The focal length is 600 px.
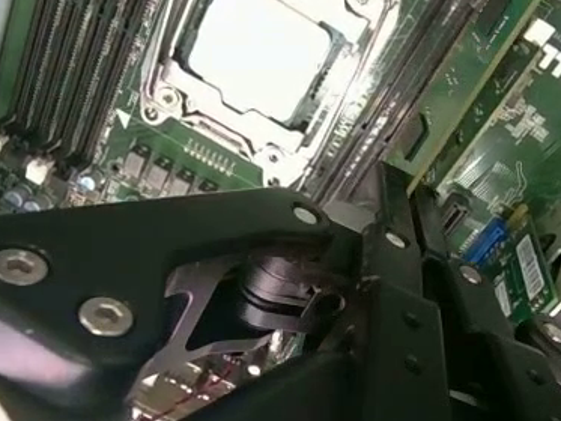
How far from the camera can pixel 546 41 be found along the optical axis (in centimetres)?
20.0

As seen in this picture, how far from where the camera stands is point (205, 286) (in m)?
0.099

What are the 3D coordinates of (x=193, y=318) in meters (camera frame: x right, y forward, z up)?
(-0.014, 0.100, -0.018)

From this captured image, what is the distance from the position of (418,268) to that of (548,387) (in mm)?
38

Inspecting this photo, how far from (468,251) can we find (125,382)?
194 millimetres

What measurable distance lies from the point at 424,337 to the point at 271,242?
1.28 inches

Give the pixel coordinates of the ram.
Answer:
(477, 65)

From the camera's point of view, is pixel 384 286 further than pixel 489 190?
No

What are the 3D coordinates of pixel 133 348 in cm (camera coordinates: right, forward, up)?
(-1.7, 7.1, -1.6)

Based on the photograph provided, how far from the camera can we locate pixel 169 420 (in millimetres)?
275

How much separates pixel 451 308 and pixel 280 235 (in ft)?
0.123

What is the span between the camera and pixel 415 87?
217 mm

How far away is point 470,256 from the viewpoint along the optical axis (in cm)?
23.7

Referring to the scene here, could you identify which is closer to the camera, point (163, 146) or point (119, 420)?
point (119, 420)

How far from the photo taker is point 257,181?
0.253 metres

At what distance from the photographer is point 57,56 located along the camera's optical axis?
9.59 inches

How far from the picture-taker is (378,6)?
206 mm

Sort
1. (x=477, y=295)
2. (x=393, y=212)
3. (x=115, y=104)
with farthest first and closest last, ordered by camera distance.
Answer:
(x=115, y=104)
(x=393, y=212)
(x=477, y=295)
